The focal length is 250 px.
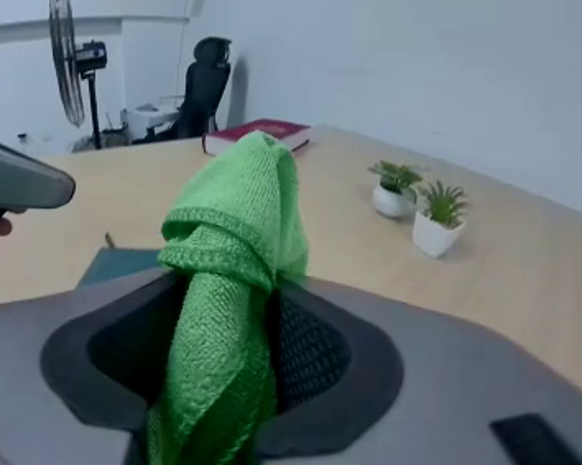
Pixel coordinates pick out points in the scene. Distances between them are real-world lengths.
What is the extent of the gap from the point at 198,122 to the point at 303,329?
1.576m

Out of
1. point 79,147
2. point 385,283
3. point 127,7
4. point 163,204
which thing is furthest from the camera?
point 79,147

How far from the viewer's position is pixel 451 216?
1.012ft

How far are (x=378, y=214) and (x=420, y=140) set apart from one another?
51.3 centimetres

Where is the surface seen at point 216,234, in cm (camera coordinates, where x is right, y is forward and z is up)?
(-2.4, 8.0, -0.1)

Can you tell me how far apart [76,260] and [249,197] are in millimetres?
272

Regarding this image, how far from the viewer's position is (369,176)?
1.758ft

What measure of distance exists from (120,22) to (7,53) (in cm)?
112.3

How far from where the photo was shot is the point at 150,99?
6.047 ft

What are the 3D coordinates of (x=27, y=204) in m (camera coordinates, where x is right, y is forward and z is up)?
(-0.150, 0.096, 0.004)

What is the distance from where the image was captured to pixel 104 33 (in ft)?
4.223

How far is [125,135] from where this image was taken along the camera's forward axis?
180.4cm

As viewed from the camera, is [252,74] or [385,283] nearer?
[385,283]

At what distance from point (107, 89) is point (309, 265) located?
97.51 inches

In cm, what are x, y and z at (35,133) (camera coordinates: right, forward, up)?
(-233.7, 141.4, 74.6)

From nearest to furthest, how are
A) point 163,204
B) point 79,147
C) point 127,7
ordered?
point 163,204 < point 127,7 < point 79,147

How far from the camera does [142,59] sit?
5.216 ft

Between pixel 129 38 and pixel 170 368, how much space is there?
254.1cm

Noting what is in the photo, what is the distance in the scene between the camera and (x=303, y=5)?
836 mm

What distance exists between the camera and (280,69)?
1.117m

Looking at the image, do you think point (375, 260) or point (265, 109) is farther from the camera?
point (265, 109)

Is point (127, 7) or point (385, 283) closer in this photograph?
point (385, 283)

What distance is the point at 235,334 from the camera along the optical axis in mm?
74
